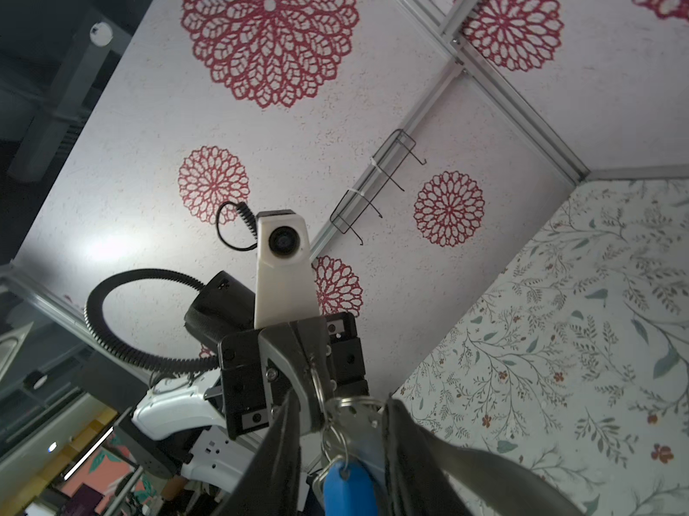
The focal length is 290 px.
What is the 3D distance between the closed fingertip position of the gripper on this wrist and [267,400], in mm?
110

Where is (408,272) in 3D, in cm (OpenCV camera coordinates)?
(16.1, 3.4, 73.1)

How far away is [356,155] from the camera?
2.186 ft

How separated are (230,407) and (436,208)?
2.036ft

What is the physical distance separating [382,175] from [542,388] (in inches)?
18.46

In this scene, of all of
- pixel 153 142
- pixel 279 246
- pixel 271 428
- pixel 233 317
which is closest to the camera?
pixel 271 428

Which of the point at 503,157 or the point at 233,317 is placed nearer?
the point at 233,317

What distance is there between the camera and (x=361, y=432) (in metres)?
0.114

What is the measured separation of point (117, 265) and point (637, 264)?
1033 millimetres

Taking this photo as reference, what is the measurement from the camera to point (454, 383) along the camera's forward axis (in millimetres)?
570

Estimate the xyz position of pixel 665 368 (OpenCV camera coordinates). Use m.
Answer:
(0.355, 0.114, 0.323)

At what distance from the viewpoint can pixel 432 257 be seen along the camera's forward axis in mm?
723

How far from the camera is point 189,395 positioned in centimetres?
36.6

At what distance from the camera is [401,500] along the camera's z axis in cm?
6.8

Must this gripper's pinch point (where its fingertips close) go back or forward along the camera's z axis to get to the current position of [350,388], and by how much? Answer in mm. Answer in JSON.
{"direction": "forward", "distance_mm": 117}

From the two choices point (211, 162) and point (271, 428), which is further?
point (211, 162)

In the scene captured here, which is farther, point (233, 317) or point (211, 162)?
point (211, 162)

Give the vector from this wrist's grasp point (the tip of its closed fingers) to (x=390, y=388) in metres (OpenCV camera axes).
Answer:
(0.128, 0.286, 0.705)

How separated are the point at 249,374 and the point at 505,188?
704 mm

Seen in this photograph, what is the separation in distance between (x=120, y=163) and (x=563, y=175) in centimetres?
103.7

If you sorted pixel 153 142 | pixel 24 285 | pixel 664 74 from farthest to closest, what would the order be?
pixel 24 285 > pixel 153 142 > pixel 664 74

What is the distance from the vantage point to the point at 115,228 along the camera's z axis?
699mm

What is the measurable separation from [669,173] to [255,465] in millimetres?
690

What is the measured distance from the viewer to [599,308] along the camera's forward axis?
42.4cm

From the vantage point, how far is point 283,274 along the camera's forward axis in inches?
8.44

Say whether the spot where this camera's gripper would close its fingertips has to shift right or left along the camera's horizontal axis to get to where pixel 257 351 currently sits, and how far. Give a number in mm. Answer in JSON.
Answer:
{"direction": "left", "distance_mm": 57}

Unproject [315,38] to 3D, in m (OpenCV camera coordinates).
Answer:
(-0.064, -0.445, 0.613)
